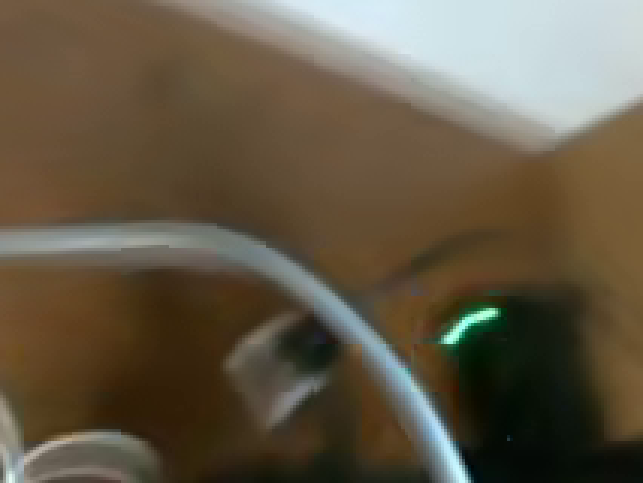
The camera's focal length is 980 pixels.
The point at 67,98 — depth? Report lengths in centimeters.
Roughly 62.7 cm.
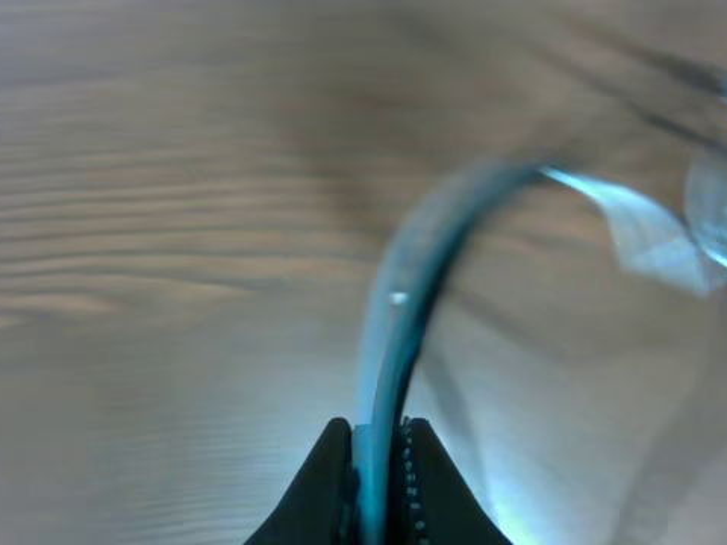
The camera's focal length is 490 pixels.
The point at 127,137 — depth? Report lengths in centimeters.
Roughly 30.1 cm.
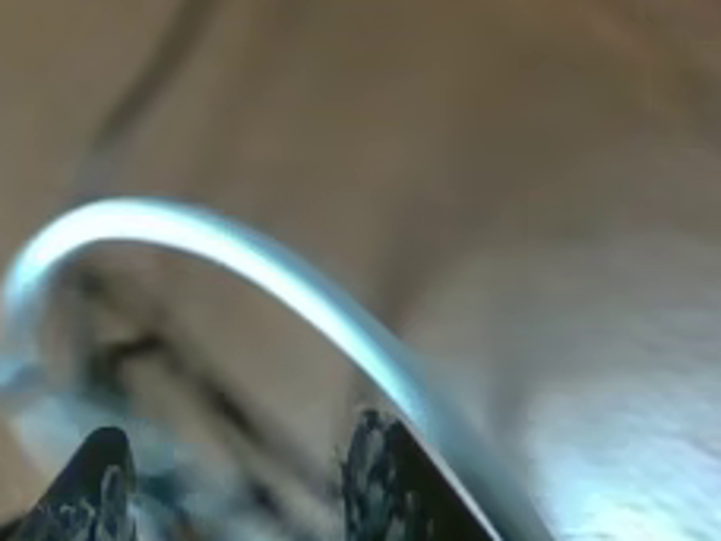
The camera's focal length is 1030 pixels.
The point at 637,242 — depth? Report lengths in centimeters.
Roughly 23.3 cm.
